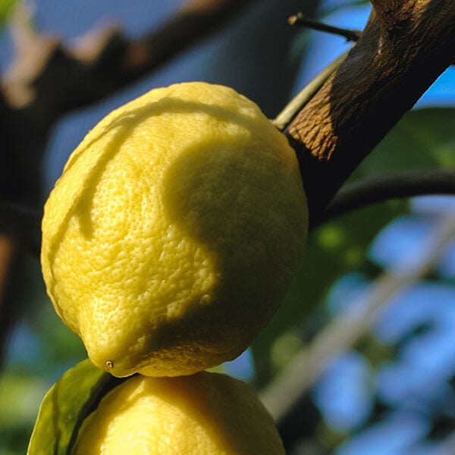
<question>Can you tell how far the thorn on branch is from the camera? Reply in plain English.</question>
<answer>0.337 m or so.</answer>
<question>Can you tell how far the yellow lemon near [175, 232] is from the camera? Reply in plain English.</question>
<answer>0.298 m or so.</answer>
<question>Can you tell how far the thin twig near [306, 94] is from the camera? Reply in plain English.</question>
<answer>0.342 m or so.</answer>
<question>Can you tell how far point [161, 107] is from the camera? Reply in plain English.</question>
<answer>0.322 m or so.</answer>
<question>Can you tell how far point [51, 236] is from the camera? Reply in plain English.</question>
<answer>0.315 m or so.</answer>
<question>Can you tell how far point [122, 256] is from the camera? Reply in plain English.</question>
<answer>0.299 m or so.</answer>
<question>how far is it the yellow lemon near [175, 232] to the thorn on branch near [324, 27]
Reply in plain English.</question>
<answer>It's about 0.083 m.</answer>
